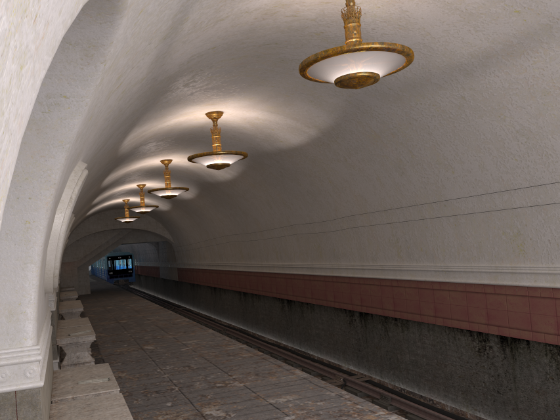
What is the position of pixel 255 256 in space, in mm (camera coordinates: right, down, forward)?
(-745, 1401, 17318)

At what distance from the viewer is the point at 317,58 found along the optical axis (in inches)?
190

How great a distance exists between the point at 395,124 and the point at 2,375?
613 cm

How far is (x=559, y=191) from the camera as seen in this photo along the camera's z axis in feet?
21.5

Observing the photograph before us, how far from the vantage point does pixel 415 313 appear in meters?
9.59

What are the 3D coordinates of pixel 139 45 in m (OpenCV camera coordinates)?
(-0.93, -1.08, 3.86)

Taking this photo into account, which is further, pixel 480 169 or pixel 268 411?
pixel 480 169

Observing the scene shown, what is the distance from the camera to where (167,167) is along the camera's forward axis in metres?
14.2

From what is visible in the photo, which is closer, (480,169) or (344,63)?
(344,63)

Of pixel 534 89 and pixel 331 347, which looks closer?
pixel 534 89

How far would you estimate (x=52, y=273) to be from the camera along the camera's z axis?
4.83 m

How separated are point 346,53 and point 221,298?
1788 centimetres

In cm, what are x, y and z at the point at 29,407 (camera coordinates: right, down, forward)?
(-156, 123, 358)

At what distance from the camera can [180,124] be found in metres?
10.2

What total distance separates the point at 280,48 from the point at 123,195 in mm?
15684

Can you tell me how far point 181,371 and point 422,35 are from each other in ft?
18.3

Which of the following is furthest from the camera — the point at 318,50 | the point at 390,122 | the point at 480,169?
the point at 390,122

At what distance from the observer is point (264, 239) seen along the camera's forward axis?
1599cm

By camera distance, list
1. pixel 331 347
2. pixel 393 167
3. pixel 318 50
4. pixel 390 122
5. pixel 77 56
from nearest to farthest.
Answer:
pixel 77 56 → pixel 318 50 → pixel 390 122 → pixel 393 167 → pixel 331 347

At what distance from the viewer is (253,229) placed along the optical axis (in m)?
16.8

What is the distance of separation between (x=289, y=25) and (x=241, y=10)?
101 cm

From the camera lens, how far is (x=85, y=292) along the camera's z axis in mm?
29192

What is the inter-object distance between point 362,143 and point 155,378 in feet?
15.5
